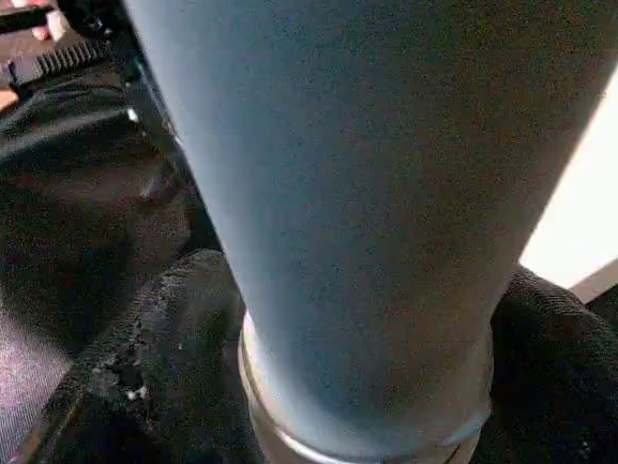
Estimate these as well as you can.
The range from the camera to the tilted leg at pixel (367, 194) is 4 centimetres.
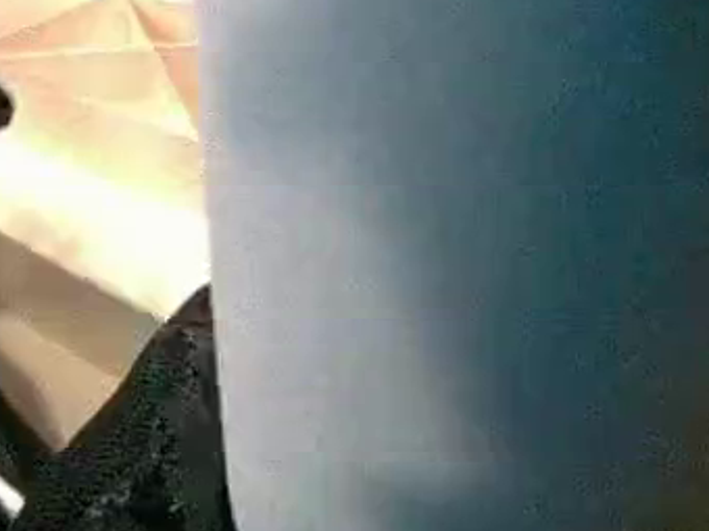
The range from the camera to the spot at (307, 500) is 6 centimetres.
